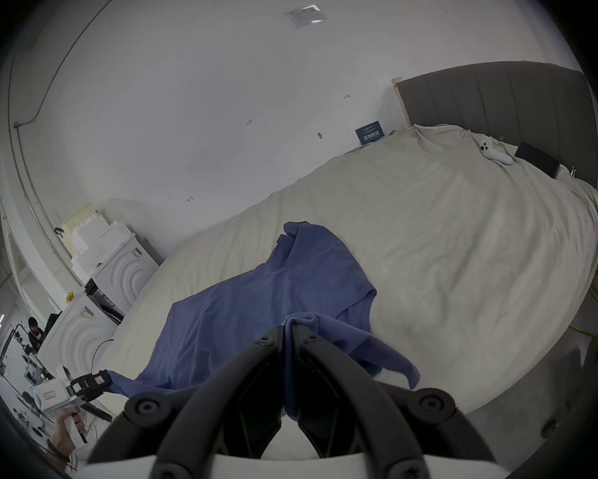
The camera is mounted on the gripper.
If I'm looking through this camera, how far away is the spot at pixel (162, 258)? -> roughly 58.4 inches
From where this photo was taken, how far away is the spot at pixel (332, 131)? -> roughly 42.9 inches
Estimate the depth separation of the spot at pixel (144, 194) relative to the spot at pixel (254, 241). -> roughly 18.6 inches
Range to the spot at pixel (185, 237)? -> roughly 54.9 inches
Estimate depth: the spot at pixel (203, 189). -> roughly 47.8 inches
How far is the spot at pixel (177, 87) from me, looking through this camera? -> roughly 32.9 inches
